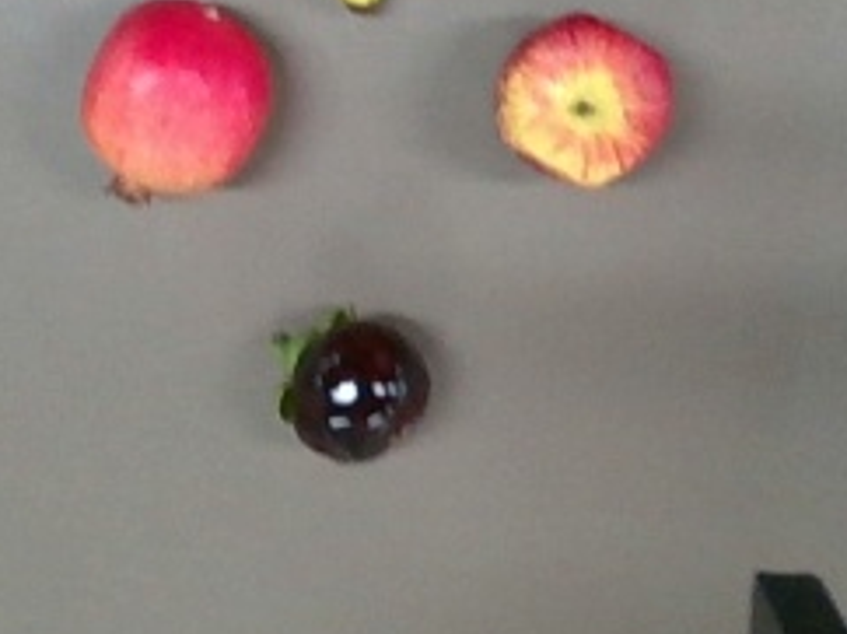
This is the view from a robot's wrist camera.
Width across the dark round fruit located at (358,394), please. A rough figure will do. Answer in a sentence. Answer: Side to side, the width of the dark round fruit located at (358,394) is about 6 centimeters.
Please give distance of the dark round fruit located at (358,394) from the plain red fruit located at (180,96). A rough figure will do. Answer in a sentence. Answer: The segment joining the dark round fruit located at (358,394) and the plain red fruit located at (180,96) has a length of 14 centimeters.
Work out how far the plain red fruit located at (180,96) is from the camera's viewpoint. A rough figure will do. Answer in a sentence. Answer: Along the camera's viewing axis, the plain red fruit located at (180,96) is 53 centimeters out.
